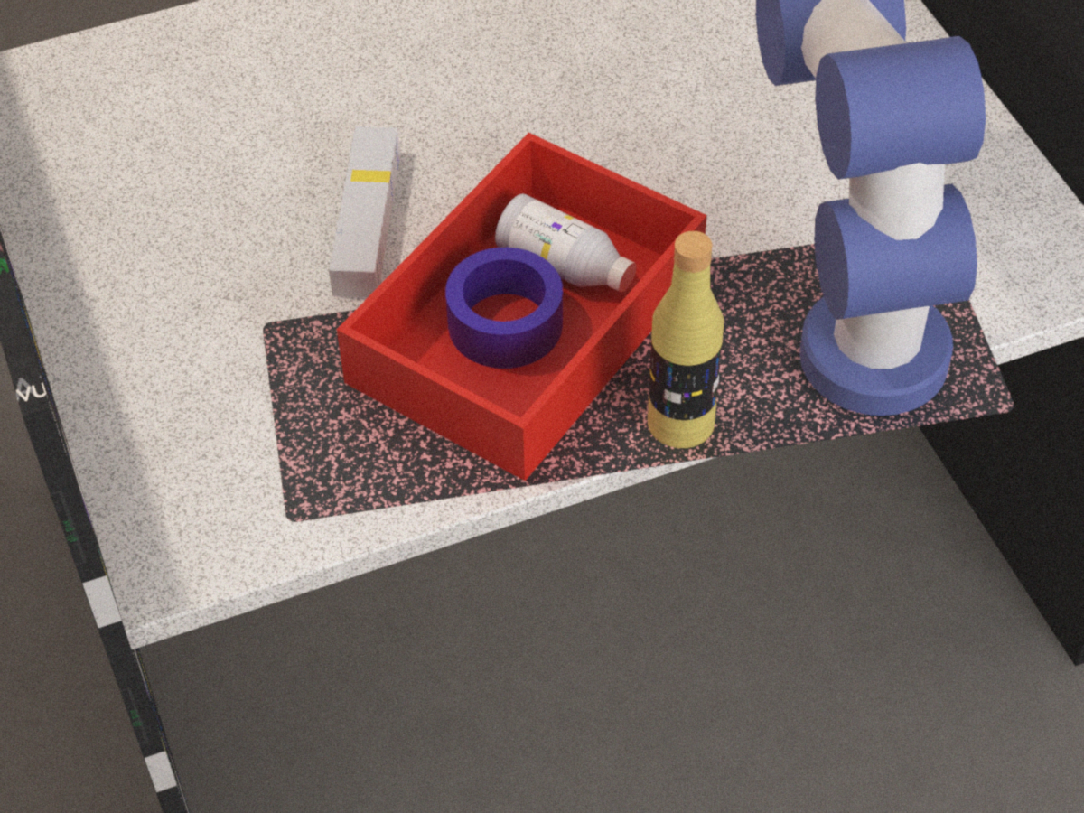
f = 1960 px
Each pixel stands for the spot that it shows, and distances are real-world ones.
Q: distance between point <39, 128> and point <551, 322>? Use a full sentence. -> The distance of point <39, 128> from point <551, 322> is about 0.61m.
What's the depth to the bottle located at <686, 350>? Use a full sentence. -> The bottle located at <686, 350> appears at a camera distance of 1.63m.
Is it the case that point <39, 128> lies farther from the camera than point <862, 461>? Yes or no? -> no
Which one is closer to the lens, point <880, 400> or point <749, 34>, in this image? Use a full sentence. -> Of the two, point <880, 400> and point <749, 34>, the one nearest the camera is point <880, 400>.
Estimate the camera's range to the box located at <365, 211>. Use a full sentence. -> The range from the camera to the box located at <365, 211> is 1.87m.
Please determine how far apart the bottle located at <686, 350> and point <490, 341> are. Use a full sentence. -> The straight-line distance between the bottle located at <686, 350> and point <490, 341> is 0.21m.
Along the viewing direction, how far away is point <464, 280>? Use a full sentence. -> The z-distance from the camera to point <464, 280> is 1.80m.
